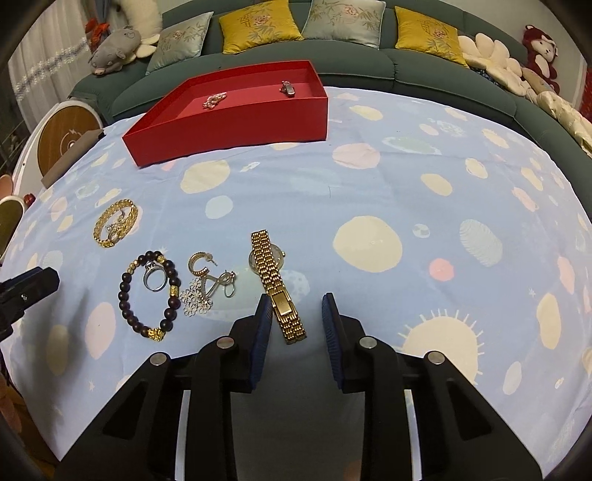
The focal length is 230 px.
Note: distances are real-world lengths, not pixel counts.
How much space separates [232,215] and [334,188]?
0.277 ft

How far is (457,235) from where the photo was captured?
14.7cm

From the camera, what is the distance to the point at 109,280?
0.142 metres

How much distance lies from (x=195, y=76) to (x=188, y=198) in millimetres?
919

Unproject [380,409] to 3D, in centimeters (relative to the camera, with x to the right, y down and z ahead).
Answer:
(2.3, 4.6, 4.6)

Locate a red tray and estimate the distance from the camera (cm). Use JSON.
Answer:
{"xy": [236, 122], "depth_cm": 20.1}

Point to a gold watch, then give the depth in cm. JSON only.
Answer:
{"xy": [275, 285], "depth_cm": 13.2}

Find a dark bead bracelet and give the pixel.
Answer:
(149, 296)

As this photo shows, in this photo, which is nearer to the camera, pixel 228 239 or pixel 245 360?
pixel 245 360

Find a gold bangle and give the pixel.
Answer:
[114, 221]

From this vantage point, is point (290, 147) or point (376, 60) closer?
point (290, 147)

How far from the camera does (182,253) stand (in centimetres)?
15.5

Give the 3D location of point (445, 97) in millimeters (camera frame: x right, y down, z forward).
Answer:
(606, -582, 641)

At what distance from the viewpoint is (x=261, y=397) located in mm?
98

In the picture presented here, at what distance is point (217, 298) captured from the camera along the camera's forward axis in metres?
0.133

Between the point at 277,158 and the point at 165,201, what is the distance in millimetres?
116

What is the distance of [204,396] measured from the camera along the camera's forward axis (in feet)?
0.164

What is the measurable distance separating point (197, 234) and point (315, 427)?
15.3 cm

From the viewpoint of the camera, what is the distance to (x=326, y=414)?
0.091 m

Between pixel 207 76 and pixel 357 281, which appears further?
pixel 207 76

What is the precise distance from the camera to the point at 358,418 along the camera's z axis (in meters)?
0.088
